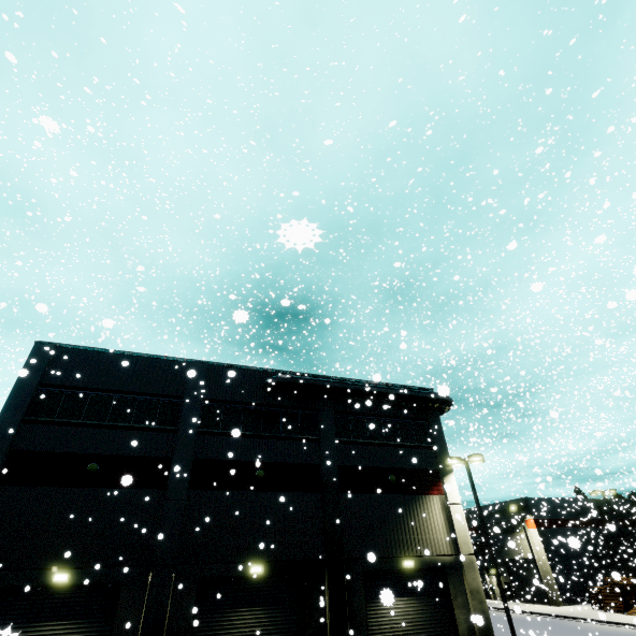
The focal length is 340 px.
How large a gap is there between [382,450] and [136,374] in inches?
603

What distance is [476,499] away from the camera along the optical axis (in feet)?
67.8

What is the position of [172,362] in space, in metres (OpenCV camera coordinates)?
(-8.67, 2.81, 20.13)

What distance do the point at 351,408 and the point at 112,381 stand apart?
46.6 ft

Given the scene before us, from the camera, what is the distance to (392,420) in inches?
906

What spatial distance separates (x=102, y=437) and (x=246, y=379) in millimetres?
7907

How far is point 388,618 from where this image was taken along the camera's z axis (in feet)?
55.4

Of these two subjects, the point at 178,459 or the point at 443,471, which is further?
the point at 443,471

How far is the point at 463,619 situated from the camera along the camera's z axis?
58.0 ft

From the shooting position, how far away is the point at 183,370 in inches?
791

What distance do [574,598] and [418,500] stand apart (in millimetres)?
37202

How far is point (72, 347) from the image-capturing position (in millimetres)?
18659

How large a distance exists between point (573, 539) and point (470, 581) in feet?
58.0

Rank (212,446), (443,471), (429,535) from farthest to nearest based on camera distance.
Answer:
(443,471), (429,535), (212,446)

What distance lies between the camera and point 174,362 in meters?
20.2

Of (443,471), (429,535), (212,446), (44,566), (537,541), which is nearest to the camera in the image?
(44,566)

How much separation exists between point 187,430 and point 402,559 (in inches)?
525

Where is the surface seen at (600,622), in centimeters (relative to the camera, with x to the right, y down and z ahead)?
(2434, 2662, 3015)

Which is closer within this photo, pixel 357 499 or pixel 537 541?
pixel 357 499

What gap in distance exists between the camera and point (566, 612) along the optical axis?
113 feet

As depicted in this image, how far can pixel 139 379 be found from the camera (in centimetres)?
1893

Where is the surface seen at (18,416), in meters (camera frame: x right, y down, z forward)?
(-14.23, 4.80, 15.93)

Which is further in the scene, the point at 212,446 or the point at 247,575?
the point at 212,446
